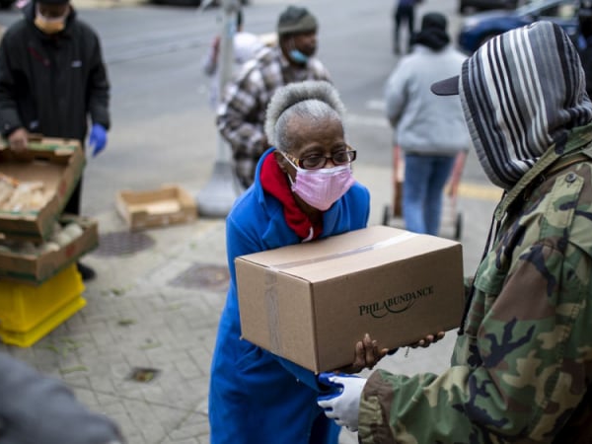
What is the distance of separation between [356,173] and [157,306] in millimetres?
4266

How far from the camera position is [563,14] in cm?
1600

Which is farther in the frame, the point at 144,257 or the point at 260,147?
the point at 144,257

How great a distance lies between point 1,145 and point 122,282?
4.77ft

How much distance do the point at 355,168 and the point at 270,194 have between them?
22.3ft

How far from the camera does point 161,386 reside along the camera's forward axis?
4.45 meters

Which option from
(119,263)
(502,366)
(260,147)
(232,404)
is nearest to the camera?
(502,366)

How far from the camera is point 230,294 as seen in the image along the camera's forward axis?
2.83 metres

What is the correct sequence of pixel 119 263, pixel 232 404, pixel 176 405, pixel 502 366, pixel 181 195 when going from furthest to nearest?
pixel 181 195 → pixel 119 263 → pixel 176 405 → pixel 232 404 → pixel 502 366

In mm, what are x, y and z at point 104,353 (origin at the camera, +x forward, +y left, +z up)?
(4802, 1210, -831)

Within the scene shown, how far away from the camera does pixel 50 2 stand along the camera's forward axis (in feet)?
17.0

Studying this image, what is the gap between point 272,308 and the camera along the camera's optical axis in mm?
2410

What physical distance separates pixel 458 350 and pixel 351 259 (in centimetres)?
50

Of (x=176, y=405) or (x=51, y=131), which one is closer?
(x=176, y=405)

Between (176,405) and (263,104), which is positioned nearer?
(176,405)

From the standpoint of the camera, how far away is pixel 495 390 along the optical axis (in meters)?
1.80

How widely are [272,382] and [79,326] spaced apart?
8.99 feet

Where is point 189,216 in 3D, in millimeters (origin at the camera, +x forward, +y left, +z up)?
(7240, 1011, 52)

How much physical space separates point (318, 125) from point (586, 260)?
1220 mm

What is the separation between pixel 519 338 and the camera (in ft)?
5.74

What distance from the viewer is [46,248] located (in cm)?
477

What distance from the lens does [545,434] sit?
179cm

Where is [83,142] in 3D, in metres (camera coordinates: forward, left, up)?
(5.74, 1.60, 0.60)
